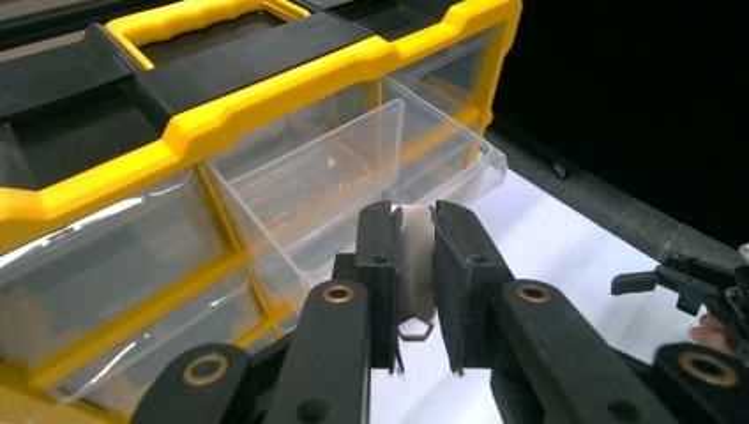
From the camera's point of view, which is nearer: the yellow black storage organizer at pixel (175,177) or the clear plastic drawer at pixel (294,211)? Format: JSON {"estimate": "yellow black storage organizer"}
